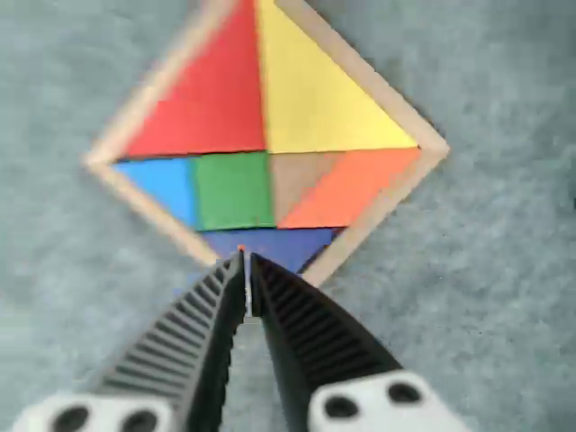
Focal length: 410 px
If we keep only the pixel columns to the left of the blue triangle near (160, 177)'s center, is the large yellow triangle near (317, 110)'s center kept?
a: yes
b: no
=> b: no
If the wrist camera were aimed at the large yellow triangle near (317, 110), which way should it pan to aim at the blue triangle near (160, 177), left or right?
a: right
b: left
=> b: left
